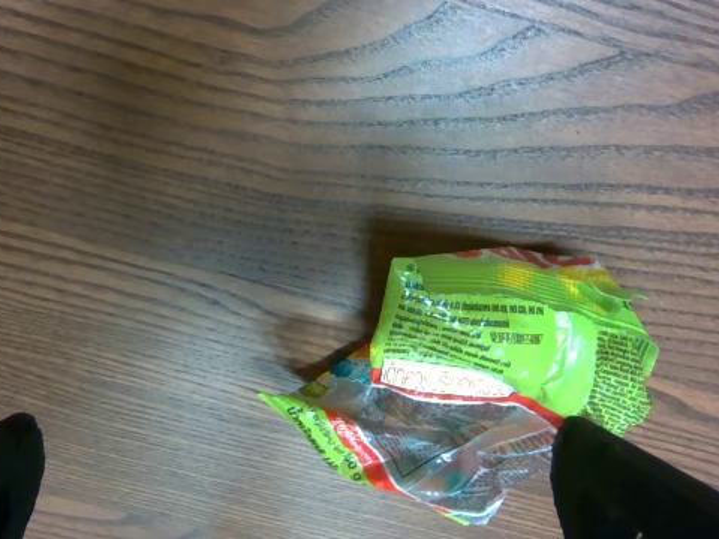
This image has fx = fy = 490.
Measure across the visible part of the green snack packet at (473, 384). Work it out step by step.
Physical size ≈ 12.7 cm
Edges: (373, 486), (594, 262)
Apparent size = √((594 − 373)² + (486 − 262)²) = 315 px
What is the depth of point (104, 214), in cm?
20.8
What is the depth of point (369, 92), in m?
0.18
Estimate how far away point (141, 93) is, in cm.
18.7
